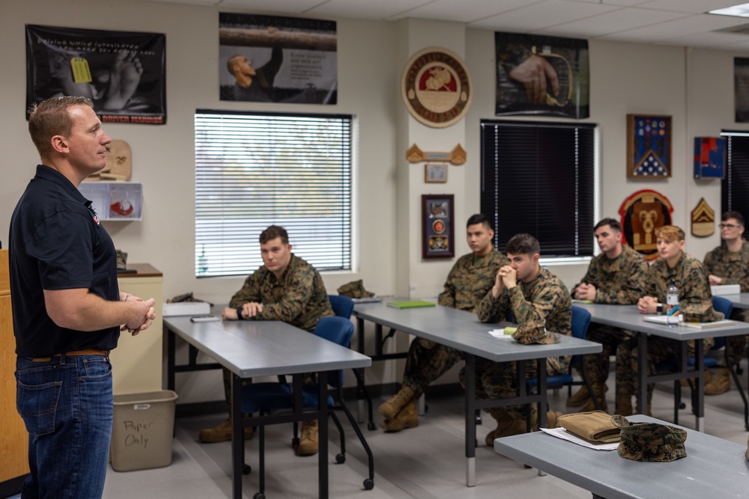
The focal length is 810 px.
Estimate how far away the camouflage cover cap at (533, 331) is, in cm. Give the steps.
Opposite edges: (511, 336), (560, 334)
Physical size ≈ 24.5 cm
Apparent size = √((560 − 511)² + (336 − 334)²) = 49 px
Depth = focal length × physical size ÷ apparent size = 810 × 24.5 ÷ 49 = 405.0 cm
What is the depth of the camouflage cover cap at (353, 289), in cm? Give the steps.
Opposite edges: (337, 289), (374, 295)
Physical size ≈ 27.7 cm
Apparent size = √((374 − 337)² + (295 − 289)²) = 37 px
Depth = focal length × physical size ÷ apparent size = 810 × 27.7 ÷ 37 = 606.4 cm
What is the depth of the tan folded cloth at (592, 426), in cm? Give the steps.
Opposite edges: (557, 418), (620, 437)
Physical size ≈ 20.1 cm
Apparent size = √((620 − 557)² + (437 − 418)²) = 66 px
Depth = focal length × physical size ÷ apparent size = 810 × 20.1 ÷ 66 = 246.7 cm
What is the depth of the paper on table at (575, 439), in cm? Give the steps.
Opposite edges: (540, 428), (617, 448)
Physical size ≈ 23.9 cm
Apparent size = √((617 − 540)² + (448 − 428)²) = 80 px
Depth = focal length × physical size ÷ apparent size = 810 × 23.9 ÷ 80 = 242.0 cm
